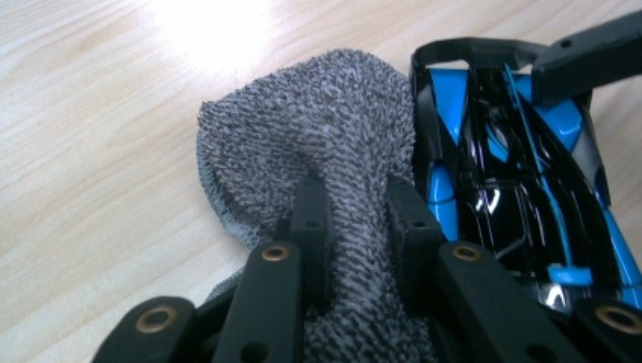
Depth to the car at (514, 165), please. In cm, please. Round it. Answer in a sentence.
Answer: The car at (514, 165) appears at a camera distance of 10 centimeters.
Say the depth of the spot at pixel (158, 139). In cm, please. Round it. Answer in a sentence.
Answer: The range from the camera to the spot at pixel (158, 139) is 14 centimeters.
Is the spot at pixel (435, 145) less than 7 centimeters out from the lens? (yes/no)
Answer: no
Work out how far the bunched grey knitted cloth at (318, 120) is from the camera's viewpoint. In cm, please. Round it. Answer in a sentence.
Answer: In camera coordinates, the bunched grey knitted cloth at (318, 120) has a depth of 9 centimeters.
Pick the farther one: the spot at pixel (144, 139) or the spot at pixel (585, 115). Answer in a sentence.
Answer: Between the spot at pixel (585, 115) and the spot at pixel (144, 139), the one that lies farther from the camera is the spot at pixel (144, 139).
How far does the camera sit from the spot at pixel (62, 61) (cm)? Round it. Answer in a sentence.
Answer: The camera sees the spot at pixel (62, 61) at a depth of 16 centimeters.
